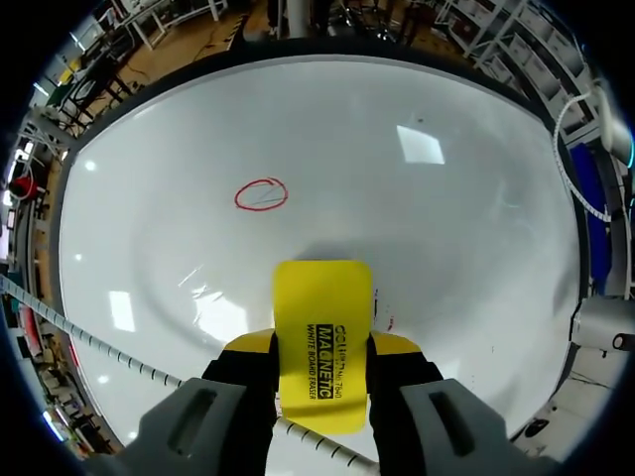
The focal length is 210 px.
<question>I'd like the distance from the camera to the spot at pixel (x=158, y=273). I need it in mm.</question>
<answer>127 mm or so.</answer>
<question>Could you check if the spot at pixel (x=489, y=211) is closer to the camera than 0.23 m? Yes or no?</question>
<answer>yes</answer>
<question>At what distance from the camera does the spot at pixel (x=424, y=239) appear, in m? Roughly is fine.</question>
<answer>Roughly 0.14 m.</answer>
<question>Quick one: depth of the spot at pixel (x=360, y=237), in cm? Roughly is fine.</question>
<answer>The camera is 13 cm from the spot at pixel (x=360, y=237).</answer>
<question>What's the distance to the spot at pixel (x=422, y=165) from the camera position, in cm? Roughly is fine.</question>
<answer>14 cm.</answer>
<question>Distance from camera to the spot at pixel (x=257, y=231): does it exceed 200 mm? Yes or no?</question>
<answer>no</answer>
